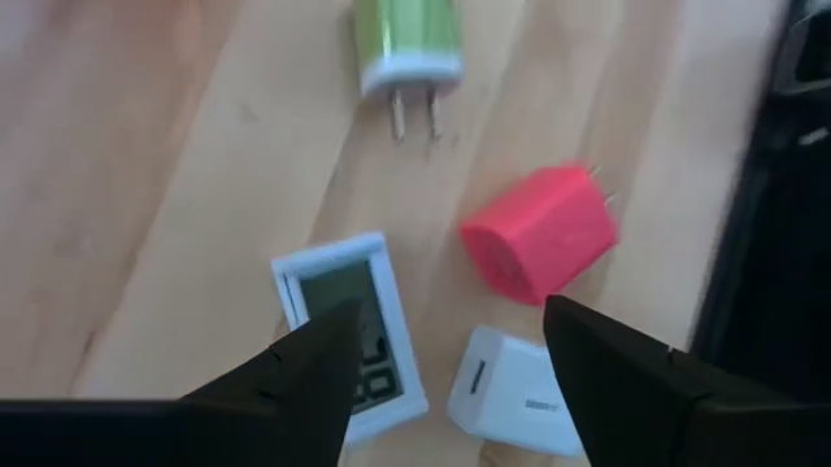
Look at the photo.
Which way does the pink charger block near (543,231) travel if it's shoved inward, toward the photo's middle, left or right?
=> left
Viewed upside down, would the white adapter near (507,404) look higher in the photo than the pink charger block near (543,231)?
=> yes
